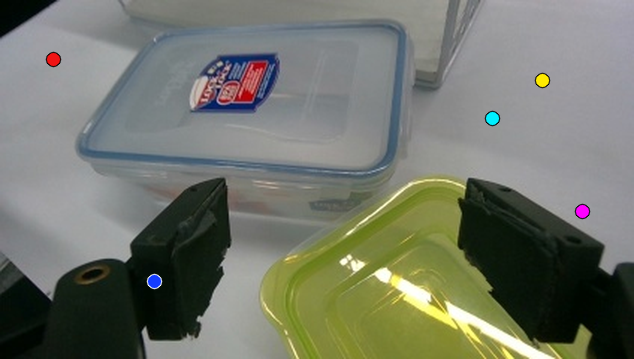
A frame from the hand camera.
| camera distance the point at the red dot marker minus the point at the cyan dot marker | 5.9 inches |
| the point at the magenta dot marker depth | 7.6 inches |
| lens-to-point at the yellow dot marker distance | 9.8 inches |
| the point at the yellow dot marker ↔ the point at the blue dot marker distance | 11.6 inches |
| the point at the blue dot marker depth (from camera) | 2.6 inches |
